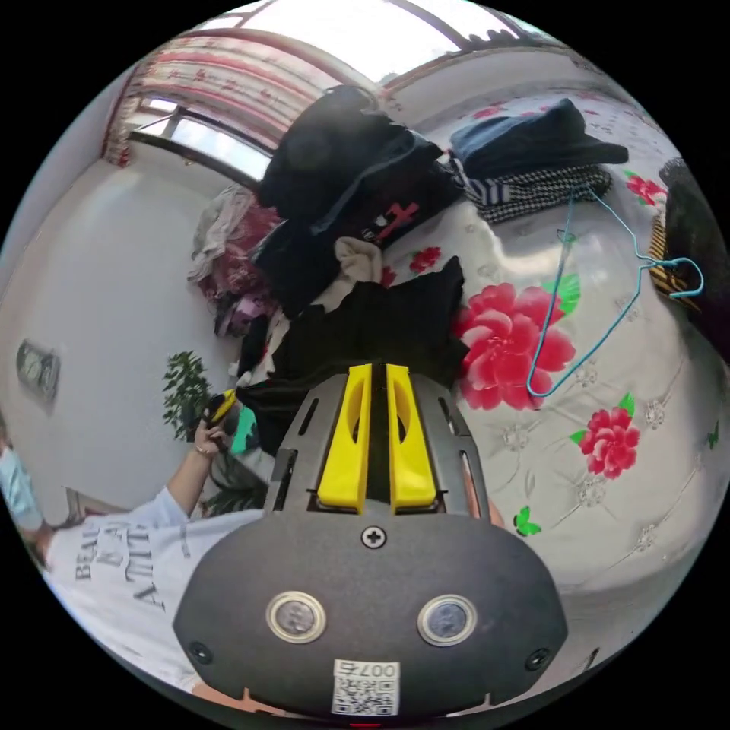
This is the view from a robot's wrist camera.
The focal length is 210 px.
**Question:** Give the 3D distance separating point (282, 275) and point (188, 378). Tell me briefly.
**Answer:** Point (282, 275) and point (188, 378) sit about 64 centimeters from each other.

**Question:** need distance point (258, 315) to point (257, 458)
Tell me briefly.
**Answer:** The direct distance between point (258, 315) and point (257, 458) works out to 74 centimeters.

**Question:** I want to know how far point (258, 315) is from the camera. Tell me briefly.
**Answer:** The camera sees point (258, 315) at a depth of 103 centimeters.

**Question:** Work out how far point (438, 221) is from the camera's viewpoint. Tell me briefly.
**Answer:** From where the picture was taken, point (438, 221) is about 41 centimeters away.

**Question:** Point (287, 240) vs point (188, 378): is the first one nearer the camera? Reply YES or NO.
**Answer:** YES

**Question:** point (530, 474) vs point (257, 458), which is further away
Tell me briefly.
**Answer:** Of the two, point (530, 474) and point (257, 458), the farther is point (257, 458).

